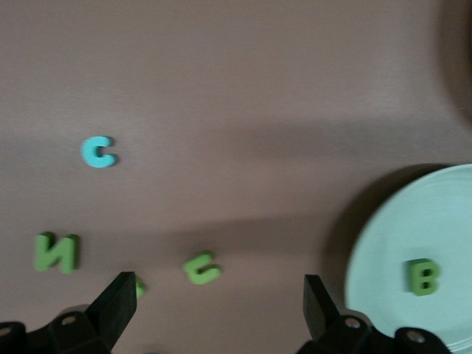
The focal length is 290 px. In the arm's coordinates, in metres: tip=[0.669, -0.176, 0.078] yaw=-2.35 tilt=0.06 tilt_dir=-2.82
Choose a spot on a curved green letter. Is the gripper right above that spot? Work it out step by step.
Curved green letter: pixel (201, 268)
Where the gripper would land: (221, 241)
Gap right in the image ~ -0.017 m
Gap up in the image ~ -0.024 m
Image right, in the arm's axes = (cos(yaw), sin(yaw)) = (cos(-2.35), sin(-2.35)) = (-0.703, -0.711)
Image up, in the arm's axes = (-sin(yaw), cos(yaw)) = (0.711, -0.703)
Move = gap right * image right + gap up * image up = -0.017 * (-0.703, -0.711) + (-0.024) * (0.711, -0.703) = (-0.005, 0.029) m
Goal = tip + move = (0.669, -0.176) + (-0.005, 0.029) = (0.664, -0.147) m
Distance to move = sqrt((-0.005)**2 + 0.029**2) = 0.029 m
Lined up (within 0.02 m)? 0.029 >= 0.02, so no
